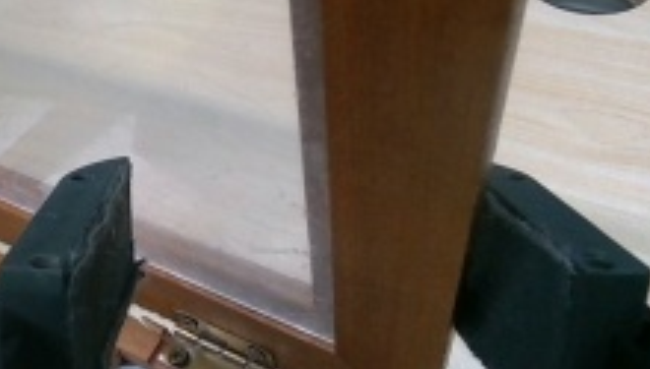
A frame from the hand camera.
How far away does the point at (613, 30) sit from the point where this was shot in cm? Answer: 27.4 centimeters
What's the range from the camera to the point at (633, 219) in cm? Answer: 21.5 centimeters
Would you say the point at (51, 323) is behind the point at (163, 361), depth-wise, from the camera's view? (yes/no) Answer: no
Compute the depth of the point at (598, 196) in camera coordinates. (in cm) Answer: 22.2 centimeters
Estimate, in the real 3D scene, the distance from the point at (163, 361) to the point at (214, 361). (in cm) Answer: 1.0 centimeters
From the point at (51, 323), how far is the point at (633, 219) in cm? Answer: 19.5 centimeters
